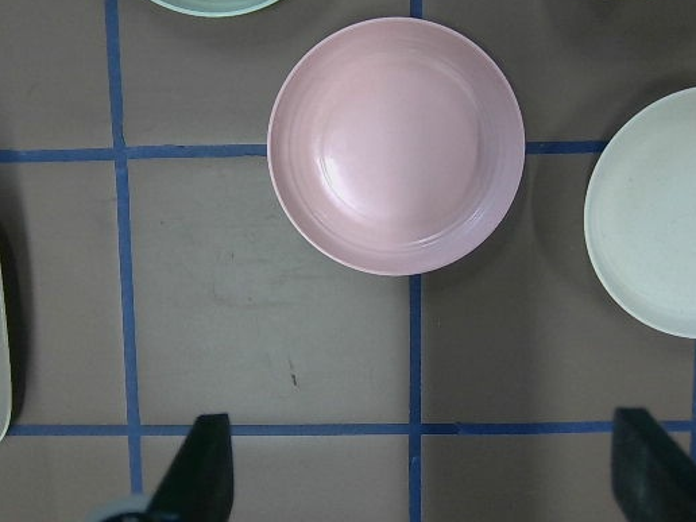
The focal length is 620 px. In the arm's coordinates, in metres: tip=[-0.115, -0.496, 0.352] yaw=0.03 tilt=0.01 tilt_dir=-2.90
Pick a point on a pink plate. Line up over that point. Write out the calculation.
Pink plate: pixel (397, 136)
Going straight down, the gripper lands at: (389, 222)
Offset right in the picture ≈ 0.007 m
Offset up in the picture ≈ 0.071 m
Picture right, in the arm's axes = (cos(yaw), sin(yaw)) = (cos(0.03), sin(0.03)) = (1.000, 0.030)
Picture up, in the arm's axes = (-sin(yaw), cos(yaw)) = (-0.030, 1.000)
Move = offset right × picture right + offset up × picture up = 0.007 × (1.000, 0.030) + 0.071 × (-0.030, 1.000) = (0.005, 0.071) m
Goal = tip + move = (-0.115, -0.496) + (0.005, 0.071) = (-0.110, -0.425) m
Distance to move = √(0.005² + 0.071²) = 0.071 m
Already lined up (within 0.02 m)? 0.071 ≥ 0.02, so no
